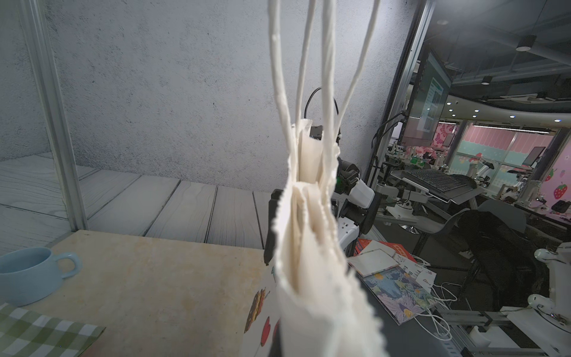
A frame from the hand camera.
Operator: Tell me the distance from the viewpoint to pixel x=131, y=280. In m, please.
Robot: 0.542
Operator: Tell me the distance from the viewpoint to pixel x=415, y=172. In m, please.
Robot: 0.631
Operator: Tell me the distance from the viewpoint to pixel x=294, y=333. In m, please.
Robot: 0.064
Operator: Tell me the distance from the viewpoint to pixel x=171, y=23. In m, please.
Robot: 0.539
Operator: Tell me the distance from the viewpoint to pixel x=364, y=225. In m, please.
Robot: 0.572
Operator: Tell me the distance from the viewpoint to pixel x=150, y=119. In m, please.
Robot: 0.621
